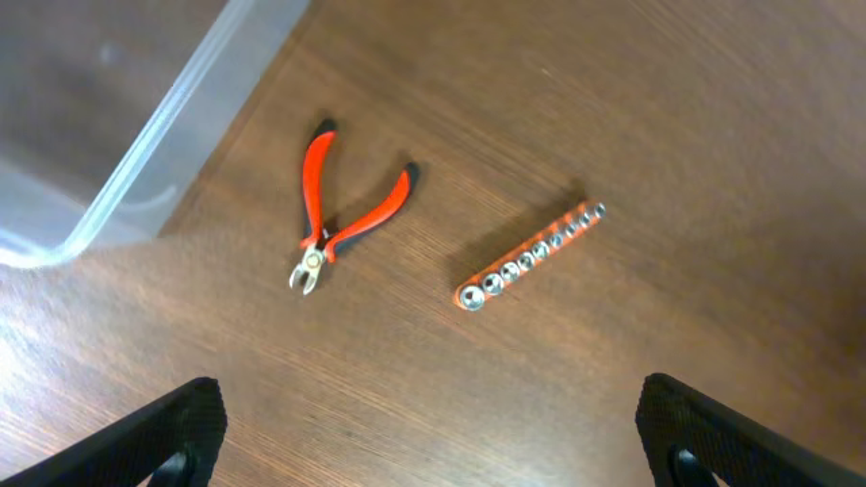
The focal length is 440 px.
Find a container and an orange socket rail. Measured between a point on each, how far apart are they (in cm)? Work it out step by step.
Container: at (130, 73), depth ≈ 26.4 cm
Orange socket rail: at (504, 272), depth ≈ 29.1 cm
Offset in the image plane ≈ 26.1 cm
Depth offset = 29.1 - 26.4 = 2.7 cm
Straight-line distance = sqrt(offset in the image plane^2 + depth offset^2) = sqrt(26.1^2 + 2.7^2) = 26.2 cm
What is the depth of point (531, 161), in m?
0.31
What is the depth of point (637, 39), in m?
0.33
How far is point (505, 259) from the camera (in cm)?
29.6
